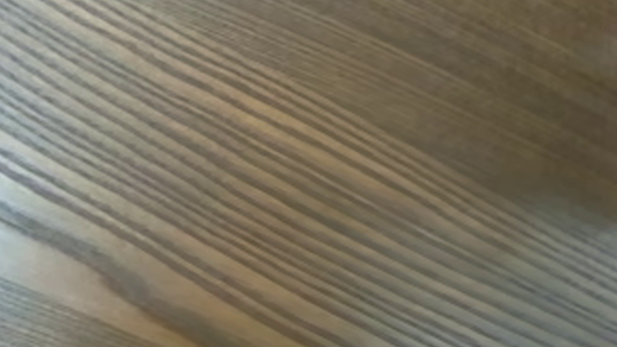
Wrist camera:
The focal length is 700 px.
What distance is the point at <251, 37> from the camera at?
Approximately 0.319 metres.
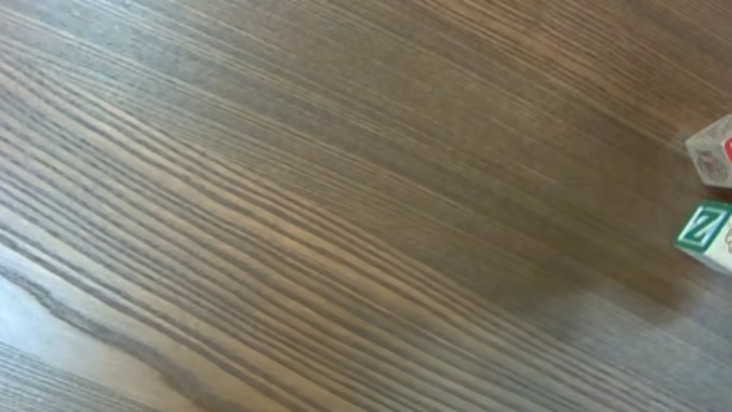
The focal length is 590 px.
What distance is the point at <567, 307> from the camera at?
Approximately 0.351 metres.
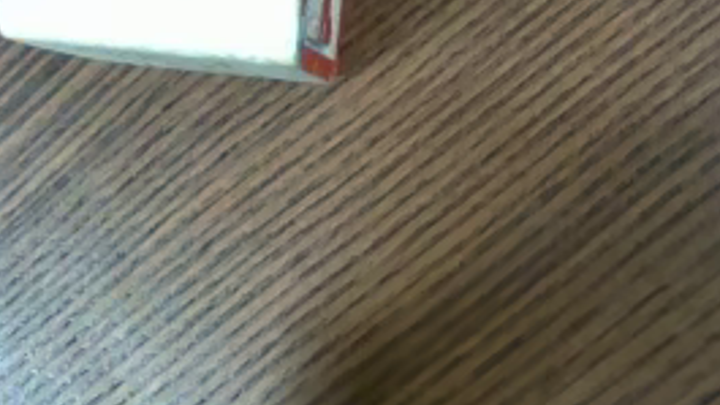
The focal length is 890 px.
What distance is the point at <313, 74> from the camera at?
Approximately 0.097 metres.
